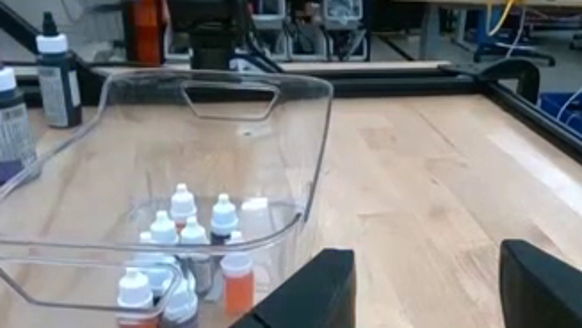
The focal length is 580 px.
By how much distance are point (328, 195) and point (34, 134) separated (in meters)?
0.33

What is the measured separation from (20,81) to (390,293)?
0.57 meters

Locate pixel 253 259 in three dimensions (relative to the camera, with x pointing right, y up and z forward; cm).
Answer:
(-1.5, -4.1, 25.0)

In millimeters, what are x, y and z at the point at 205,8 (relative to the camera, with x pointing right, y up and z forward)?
(-96, 181, 686)

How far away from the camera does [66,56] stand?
62.9cm

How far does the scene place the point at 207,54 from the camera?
2.367ft

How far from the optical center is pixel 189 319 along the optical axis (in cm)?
26.4

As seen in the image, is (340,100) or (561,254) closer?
(561,254)

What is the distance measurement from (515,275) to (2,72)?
19.49 inches

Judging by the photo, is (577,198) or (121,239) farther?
(577,198)

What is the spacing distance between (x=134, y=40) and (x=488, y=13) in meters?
1.55

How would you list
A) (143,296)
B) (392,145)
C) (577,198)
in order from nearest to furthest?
(143,296) → (577,198) → (392,145)

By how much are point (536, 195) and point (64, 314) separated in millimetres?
393

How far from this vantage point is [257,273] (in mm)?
257

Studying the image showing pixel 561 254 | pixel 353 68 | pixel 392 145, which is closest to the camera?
pixel 561 254

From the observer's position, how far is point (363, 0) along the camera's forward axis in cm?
227.8

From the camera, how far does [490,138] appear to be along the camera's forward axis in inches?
24.46

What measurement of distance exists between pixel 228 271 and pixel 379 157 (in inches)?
13.63

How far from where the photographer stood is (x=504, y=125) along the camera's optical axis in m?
0.66

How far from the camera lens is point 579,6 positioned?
2.30 meters

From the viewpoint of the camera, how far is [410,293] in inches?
14.62

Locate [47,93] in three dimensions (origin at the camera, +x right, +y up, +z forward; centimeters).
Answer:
(-25.0, 7.3, 63.6)
